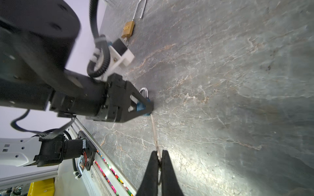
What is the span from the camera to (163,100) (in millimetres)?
230

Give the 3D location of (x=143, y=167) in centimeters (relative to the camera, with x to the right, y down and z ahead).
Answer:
(-1.0, 4.5, 7.3)

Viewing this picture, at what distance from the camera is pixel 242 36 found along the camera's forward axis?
6.25 inches

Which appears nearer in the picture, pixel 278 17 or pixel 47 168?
pixel 278 17

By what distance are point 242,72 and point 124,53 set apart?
0.651ft

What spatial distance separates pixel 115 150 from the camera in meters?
0.305

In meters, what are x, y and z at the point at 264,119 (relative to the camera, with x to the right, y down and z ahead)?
(0.122, 0.027, 0.127)

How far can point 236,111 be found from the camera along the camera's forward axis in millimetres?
146

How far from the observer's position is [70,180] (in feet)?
1.532

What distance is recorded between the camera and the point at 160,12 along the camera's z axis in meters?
0.297

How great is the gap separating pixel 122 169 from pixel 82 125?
369 millimetres

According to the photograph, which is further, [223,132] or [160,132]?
[160,132]

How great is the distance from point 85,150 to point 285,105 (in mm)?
536

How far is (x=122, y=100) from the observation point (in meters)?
0.173

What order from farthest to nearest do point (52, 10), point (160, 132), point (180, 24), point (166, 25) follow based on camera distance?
1. point (166, 25)
2. point (180, 24)
3. point (160, 132)
4. point (52, 10)

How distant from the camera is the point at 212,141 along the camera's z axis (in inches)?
6.16

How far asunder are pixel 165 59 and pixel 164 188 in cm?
22.7
